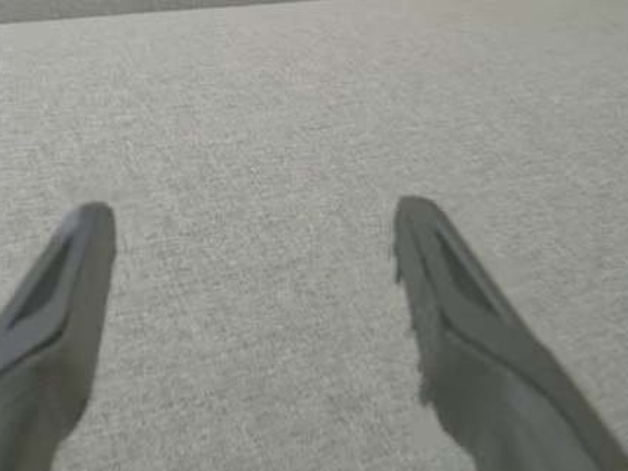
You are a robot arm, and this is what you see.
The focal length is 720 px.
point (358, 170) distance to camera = 24 cm
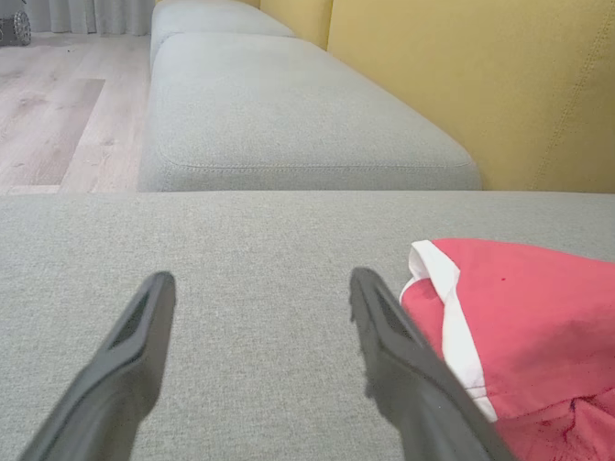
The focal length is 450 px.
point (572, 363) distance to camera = 25 cm
